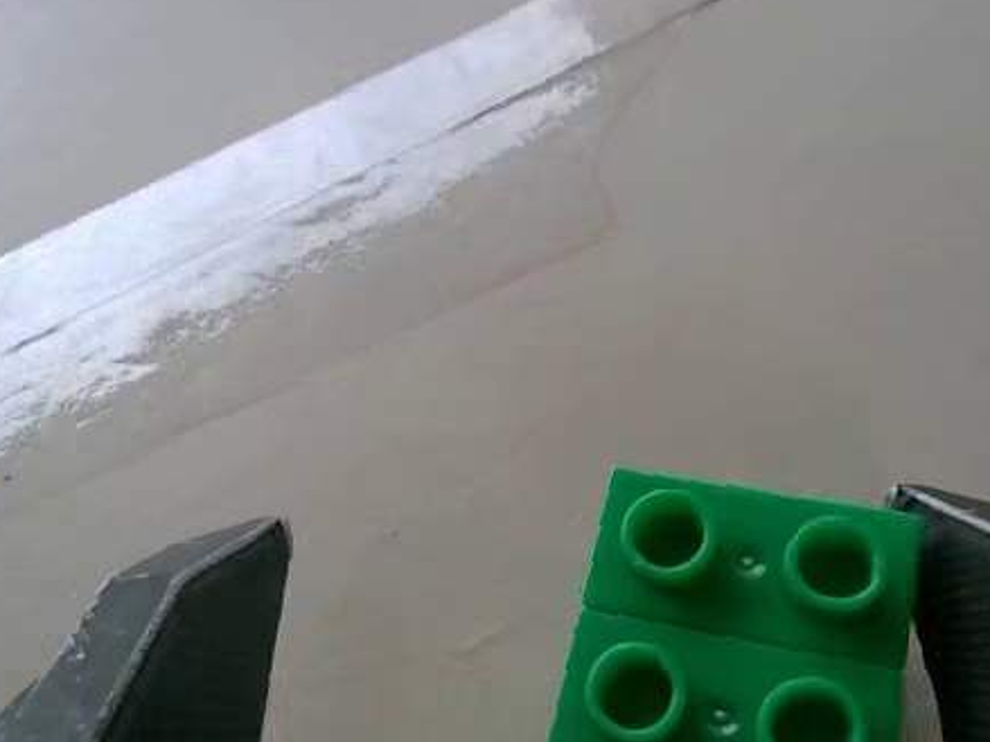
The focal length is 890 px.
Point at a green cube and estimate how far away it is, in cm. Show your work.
Pixel: (736, 652)
Endpoints: (579, 617), (903, 679)
Apparent size = √((903 - 579)² + (679 - 617)²) = 330 px
Physical size ≈ 3.1 cm
Depth = focal length · physical size / apparent size = 890 · 3.1 / 330 = 8.4 cm
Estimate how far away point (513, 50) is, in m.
0.155
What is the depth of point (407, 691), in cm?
11.6
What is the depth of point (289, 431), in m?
0.138
